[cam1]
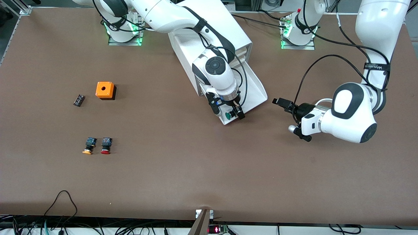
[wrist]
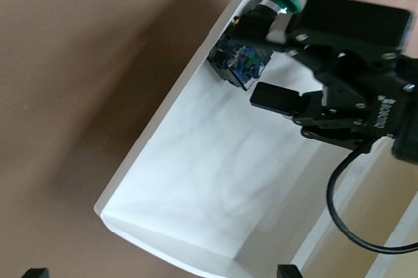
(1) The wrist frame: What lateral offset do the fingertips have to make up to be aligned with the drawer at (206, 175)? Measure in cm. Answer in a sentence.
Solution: The horizontal offset in the image from the tool tip to the drawer at (206, 175) is 2.7 centimeters to the right.
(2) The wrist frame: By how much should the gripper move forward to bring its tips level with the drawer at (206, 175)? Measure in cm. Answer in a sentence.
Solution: Projected onto the approach axis, the distance from the fingertips to the drawer at (206, 175) comes to 22.2 centimeters.
